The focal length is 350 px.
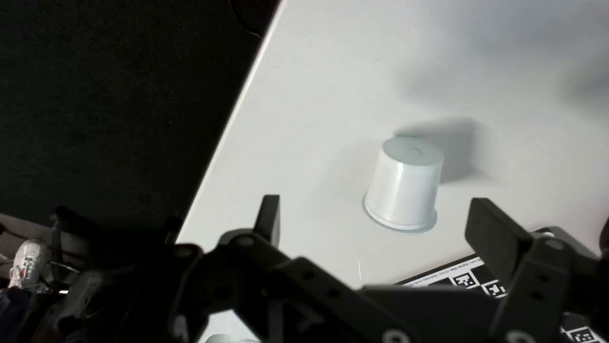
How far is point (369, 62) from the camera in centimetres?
19.4

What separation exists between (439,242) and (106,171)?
1483mm

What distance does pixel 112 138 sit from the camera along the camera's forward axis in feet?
4.36

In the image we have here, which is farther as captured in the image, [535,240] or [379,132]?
[379,132]

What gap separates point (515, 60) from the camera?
0.629ft

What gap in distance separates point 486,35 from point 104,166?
1550mm

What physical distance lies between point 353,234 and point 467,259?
4.19 inches

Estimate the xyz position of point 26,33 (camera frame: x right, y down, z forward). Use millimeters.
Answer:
(-847, -421, 1057)

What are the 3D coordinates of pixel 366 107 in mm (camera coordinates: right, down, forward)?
(36, -40, 214)

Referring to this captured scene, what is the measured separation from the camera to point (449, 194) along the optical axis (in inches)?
10.38

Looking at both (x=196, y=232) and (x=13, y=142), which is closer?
(x=196, y=232)

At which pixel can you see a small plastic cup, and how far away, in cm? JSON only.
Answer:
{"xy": [403, 193], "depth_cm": 20.5}

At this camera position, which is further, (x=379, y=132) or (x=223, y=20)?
(x=223, y=20)

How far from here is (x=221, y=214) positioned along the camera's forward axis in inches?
11.07

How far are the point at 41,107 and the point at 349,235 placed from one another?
138.9 centimetres

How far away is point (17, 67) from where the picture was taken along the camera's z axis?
113.4 centimetres

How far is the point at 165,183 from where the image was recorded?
148.6 cm

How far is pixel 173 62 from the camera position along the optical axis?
1.11m
